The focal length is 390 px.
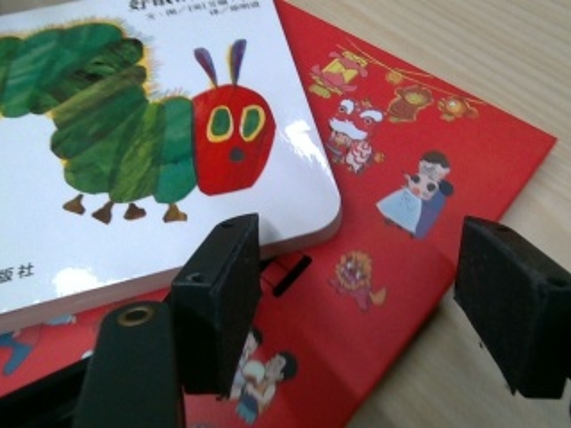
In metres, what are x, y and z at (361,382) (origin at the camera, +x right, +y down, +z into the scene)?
(0.019, 0.042, 0.096)

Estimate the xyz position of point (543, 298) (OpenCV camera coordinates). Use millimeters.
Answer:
(42, 14, 59)

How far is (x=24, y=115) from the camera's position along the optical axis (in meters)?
0.115

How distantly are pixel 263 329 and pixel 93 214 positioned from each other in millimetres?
51

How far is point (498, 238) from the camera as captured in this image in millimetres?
74

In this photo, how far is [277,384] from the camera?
0.099 meters

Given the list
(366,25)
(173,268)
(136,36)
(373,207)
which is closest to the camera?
(173,268)

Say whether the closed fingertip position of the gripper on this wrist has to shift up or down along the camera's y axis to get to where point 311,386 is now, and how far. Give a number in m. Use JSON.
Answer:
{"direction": "down", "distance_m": 0.037}

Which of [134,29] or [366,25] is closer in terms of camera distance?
[134,29]

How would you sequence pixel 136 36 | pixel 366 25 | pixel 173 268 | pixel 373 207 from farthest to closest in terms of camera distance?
pixel 366 25
pixel 136 36
pixel 373 207
pixel 173 268

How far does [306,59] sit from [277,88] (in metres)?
0.039

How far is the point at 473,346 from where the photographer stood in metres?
0.105

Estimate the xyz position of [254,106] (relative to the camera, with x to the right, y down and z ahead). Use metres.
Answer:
(-0.009, -0.032, 0.115)

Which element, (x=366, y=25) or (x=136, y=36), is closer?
(x=136, y=36)

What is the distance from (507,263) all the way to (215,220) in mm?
64

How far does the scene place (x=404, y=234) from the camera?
0.112 metres

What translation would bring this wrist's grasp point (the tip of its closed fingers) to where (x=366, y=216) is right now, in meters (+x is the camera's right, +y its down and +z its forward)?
(0.006, -0.006, 0.005)

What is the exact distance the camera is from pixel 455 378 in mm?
102

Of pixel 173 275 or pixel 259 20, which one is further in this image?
pixel 259 20

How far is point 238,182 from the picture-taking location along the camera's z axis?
0.326ft

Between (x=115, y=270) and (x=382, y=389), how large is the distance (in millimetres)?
75

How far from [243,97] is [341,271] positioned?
0.059 m

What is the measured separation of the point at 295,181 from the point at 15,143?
7.6cm

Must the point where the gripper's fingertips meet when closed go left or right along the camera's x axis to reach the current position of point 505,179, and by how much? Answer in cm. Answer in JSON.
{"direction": "right", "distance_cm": 5.0}

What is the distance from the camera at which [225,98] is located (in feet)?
0.384

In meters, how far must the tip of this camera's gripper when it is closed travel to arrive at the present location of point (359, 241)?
0.004

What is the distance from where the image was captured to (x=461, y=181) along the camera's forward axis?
11.7 centimetres
